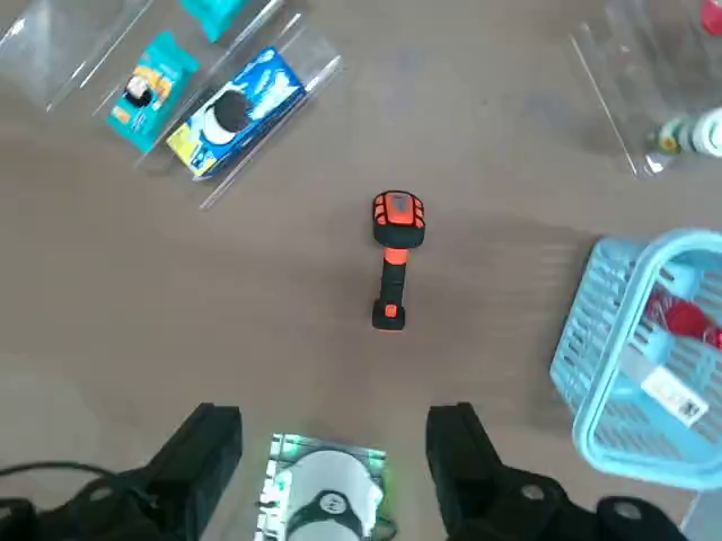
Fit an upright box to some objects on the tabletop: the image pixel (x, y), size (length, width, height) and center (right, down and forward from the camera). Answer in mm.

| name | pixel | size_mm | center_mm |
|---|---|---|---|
| orange black barcode scanner | [398, 216] | [190, 68, 89] | [51, -14, 628] |

